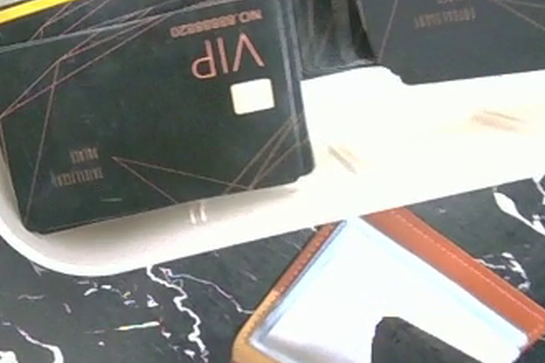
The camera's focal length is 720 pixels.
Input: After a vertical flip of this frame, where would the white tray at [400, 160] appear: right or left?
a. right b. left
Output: a
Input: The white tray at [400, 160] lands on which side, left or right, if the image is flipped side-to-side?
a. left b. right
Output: a
